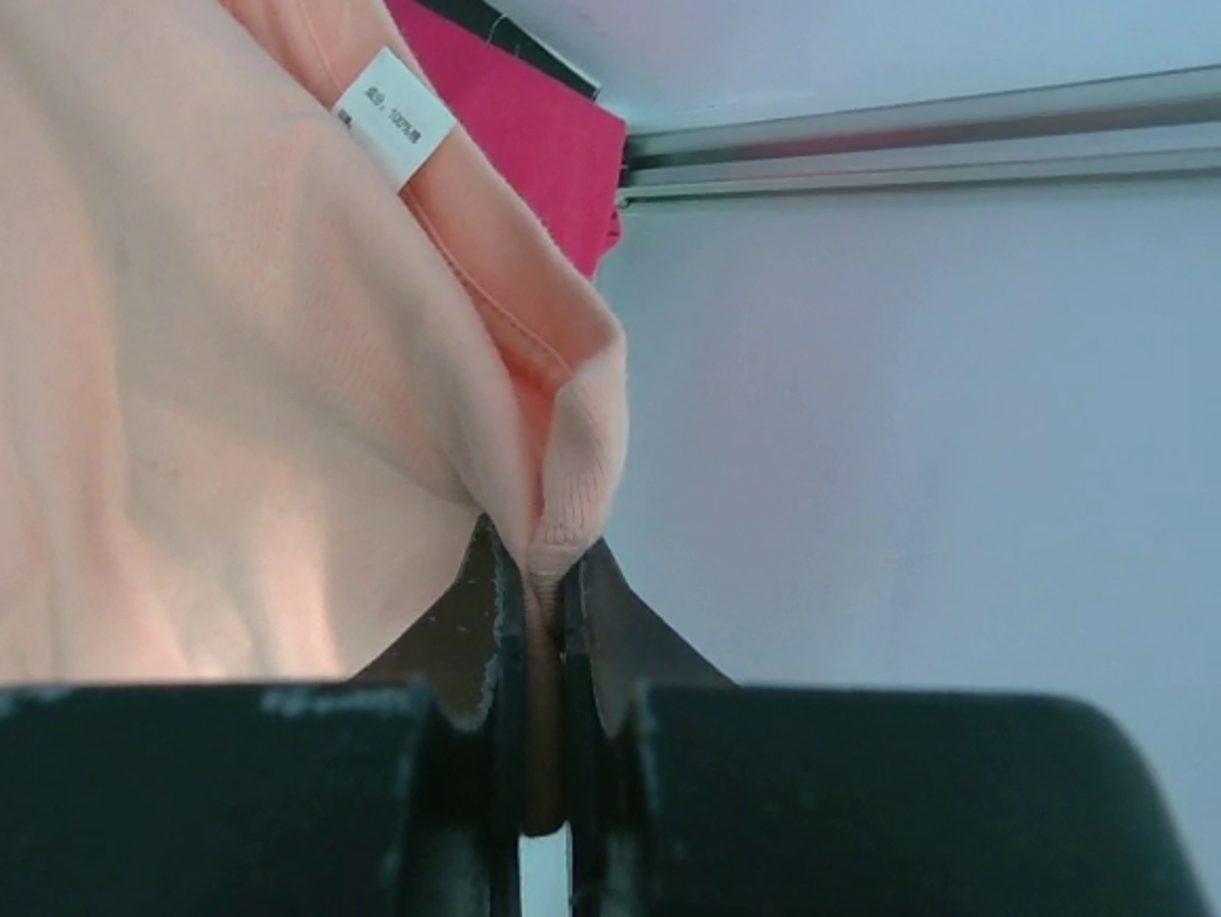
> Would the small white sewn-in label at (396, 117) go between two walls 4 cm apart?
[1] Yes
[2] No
1
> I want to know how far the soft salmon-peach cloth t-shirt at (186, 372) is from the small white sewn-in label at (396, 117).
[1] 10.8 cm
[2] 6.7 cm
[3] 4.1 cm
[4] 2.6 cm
2
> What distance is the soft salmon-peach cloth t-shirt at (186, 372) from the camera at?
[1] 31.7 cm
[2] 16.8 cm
2
